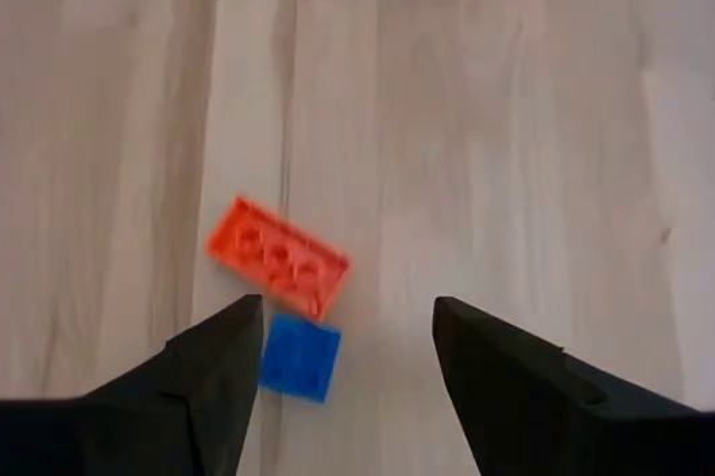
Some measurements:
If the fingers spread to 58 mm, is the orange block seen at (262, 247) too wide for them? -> No
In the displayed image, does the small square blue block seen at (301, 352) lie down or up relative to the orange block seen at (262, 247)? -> Down
